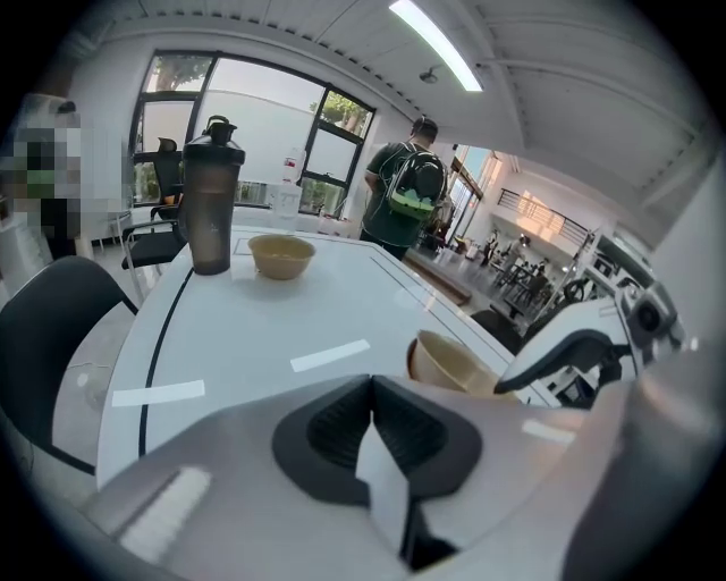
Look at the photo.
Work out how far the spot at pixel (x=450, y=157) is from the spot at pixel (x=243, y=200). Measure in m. roughly 4.68 m
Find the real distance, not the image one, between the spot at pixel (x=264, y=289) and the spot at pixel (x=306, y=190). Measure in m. roughly 3.14 m
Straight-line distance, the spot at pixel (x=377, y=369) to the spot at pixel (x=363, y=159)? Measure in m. roughly 3.40 m
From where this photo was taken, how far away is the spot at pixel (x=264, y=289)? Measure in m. roughly 0.24 m
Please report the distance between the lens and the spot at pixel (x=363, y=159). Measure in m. roughly 2.60 m
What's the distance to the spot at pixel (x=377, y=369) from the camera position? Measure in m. roughly 0.19 m
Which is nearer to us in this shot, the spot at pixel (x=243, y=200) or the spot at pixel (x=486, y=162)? the spot at pixel (x=243, y=200)
